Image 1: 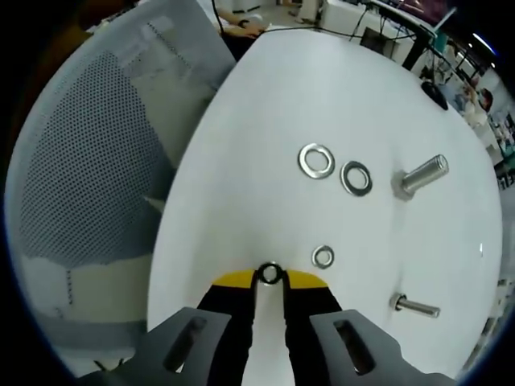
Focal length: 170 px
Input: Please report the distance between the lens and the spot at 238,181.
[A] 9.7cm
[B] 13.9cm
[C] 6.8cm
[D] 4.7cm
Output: [B] 13.9cm
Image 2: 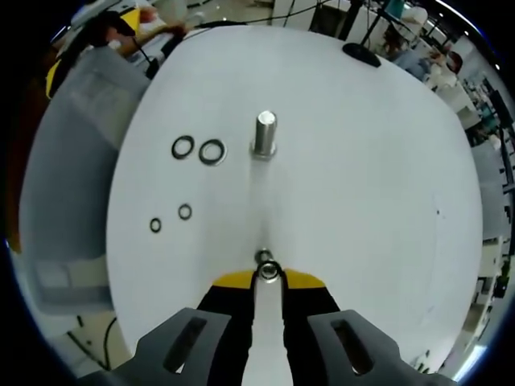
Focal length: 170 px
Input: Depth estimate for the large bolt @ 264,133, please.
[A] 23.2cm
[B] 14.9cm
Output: [B] 14.9cm
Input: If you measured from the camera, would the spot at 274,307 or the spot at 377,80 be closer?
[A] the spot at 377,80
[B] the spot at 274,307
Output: [B] the spot at 274,307
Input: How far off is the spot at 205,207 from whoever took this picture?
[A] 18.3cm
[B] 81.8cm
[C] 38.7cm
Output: [A] 18.3cm
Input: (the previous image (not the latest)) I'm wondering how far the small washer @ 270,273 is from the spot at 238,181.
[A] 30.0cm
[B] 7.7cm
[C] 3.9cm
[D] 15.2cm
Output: [B] 7.7cm
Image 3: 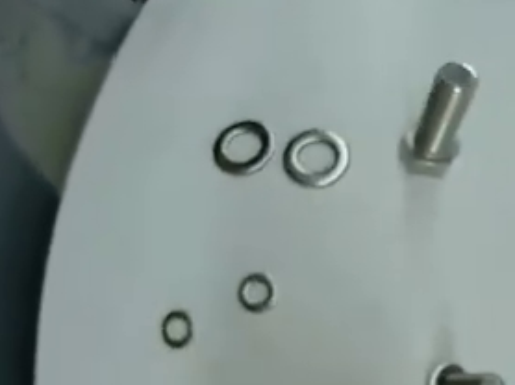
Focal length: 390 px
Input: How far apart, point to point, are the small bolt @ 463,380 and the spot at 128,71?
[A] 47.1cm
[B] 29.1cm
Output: [B] 29.1cm
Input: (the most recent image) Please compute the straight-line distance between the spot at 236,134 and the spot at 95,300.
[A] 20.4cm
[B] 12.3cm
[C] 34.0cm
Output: [B] 12.3cm
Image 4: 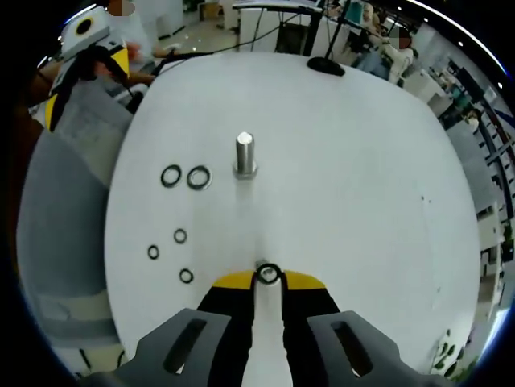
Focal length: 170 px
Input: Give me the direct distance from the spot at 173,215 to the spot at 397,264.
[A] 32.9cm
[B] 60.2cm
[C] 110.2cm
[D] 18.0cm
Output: [A] 32.9cm
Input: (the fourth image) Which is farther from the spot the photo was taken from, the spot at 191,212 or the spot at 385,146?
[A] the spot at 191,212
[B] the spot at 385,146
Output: [B] the spot at 385,146
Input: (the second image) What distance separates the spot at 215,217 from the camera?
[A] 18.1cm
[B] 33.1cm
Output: [A] 18.1cm
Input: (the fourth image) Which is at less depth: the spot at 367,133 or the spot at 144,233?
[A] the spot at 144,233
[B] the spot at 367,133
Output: [A] the spot at 144,233
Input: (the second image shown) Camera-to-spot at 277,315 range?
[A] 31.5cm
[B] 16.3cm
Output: [B] 16.3cm
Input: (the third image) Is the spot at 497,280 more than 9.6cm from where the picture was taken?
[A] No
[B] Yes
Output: [B] Yes
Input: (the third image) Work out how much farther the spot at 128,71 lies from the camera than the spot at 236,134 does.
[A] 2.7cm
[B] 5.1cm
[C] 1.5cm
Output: [B] 5.1cm
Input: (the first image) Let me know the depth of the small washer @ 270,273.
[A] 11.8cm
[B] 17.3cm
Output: [A] 11.8cm
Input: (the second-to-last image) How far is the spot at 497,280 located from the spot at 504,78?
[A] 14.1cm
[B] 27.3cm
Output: [A] 14.1cm
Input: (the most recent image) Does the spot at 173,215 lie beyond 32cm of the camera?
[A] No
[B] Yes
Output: [A] No
